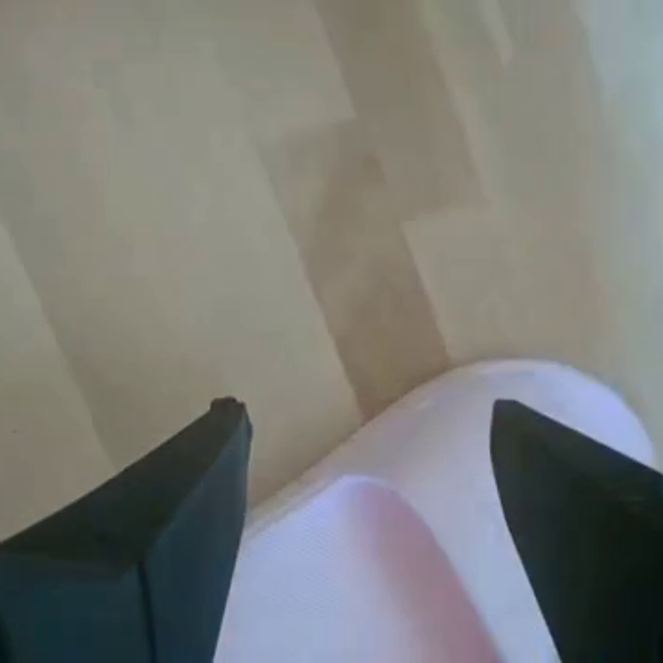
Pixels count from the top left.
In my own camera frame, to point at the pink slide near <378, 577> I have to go down.
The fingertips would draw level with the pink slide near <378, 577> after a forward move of 3.8 in.
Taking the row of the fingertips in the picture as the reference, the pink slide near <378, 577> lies below it.
